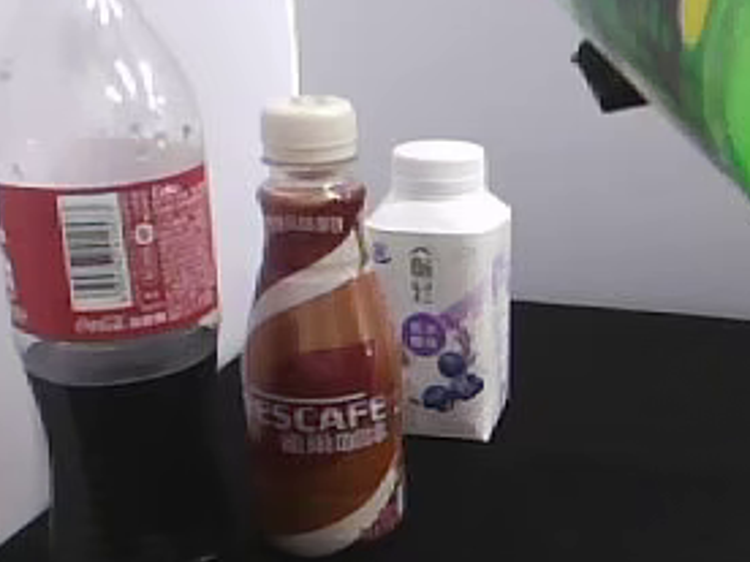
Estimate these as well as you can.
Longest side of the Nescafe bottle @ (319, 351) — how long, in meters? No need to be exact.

~0.15m

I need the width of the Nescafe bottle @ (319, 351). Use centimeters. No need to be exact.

~5cm

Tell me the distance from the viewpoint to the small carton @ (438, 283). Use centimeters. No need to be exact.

~51cm

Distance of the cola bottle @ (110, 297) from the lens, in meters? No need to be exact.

~0.35m

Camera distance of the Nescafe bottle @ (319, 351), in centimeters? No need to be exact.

~43cm

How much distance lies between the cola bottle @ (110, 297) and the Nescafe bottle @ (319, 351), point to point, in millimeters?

~87mm

